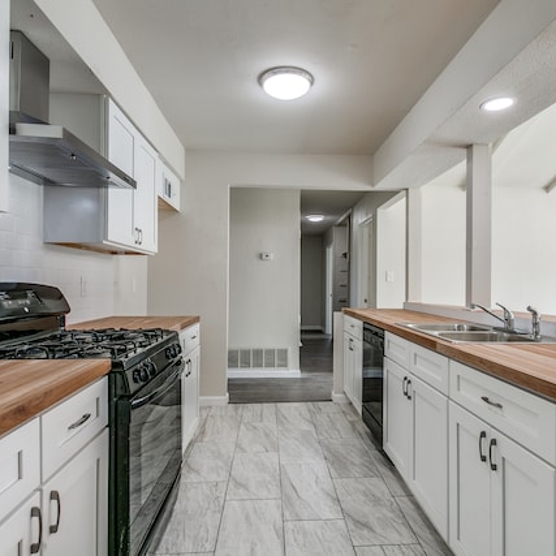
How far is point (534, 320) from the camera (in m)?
1.750
